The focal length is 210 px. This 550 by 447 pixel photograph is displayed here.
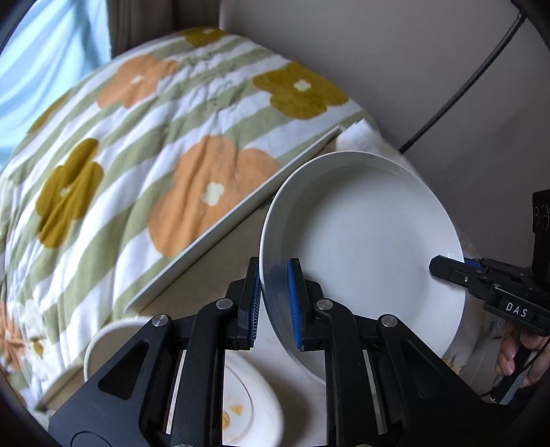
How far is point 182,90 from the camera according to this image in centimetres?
48.7

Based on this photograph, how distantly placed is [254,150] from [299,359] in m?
0.412

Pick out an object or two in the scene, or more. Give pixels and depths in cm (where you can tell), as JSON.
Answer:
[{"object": "flowered quilt", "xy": [138, 144], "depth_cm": 39.3}, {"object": "white bowl", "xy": [103, 344]}, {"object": "dirty plate", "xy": [247, 409]}, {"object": "table", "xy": [219, 248], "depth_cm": 17.8}]

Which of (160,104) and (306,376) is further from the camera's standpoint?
(160,104)

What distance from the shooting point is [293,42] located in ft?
2.162

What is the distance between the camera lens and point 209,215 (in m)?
0.374

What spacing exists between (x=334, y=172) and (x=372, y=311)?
0.111 meters

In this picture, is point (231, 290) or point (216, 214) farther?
point (216, 214)

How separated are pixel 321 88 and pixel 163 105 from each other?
451mm

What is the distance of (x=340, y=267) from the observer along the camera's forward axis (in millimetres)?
144

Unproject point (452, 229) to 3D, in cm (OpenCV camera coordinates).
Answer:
(16.7, 1.7, 14.8)

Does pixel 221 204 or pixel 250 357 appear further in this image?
pixel 221 204

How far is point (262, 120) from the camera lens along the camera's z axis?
0.476 metres

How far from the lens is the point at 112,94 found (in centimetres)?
43.9

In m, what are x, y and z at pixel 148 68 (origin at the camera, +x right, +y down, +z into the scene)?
(-0.427, -0.482, 0.494)

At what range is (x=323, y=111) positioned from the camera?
51.3 cm

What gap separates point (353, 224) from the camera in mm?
156

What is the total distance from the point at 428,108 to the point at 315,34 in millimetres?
482
